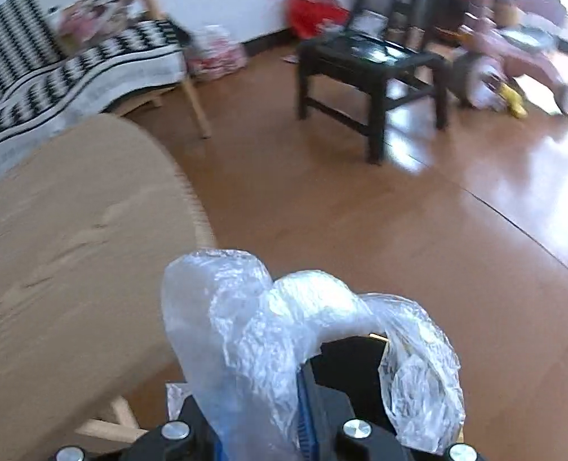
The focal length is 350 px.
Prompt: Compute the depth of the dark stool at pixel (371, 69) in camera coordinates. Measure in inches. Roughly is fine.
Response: about 32 in

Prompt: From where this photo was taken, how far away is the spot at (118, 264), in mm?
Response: about 229 mm

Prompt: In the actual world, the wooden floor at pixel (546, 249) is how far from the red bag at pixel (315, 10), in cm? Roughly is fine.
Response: about 177 cm

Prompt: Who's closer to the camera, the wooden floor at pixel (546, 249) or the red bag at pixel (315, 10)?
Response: the wooden floor

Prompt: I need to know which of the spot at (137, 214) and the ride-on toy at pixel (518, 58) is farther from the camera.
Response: the ride-on toy at pixel (518, 58)

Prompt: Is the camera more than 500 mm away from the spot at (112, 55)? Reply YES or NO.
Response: YES

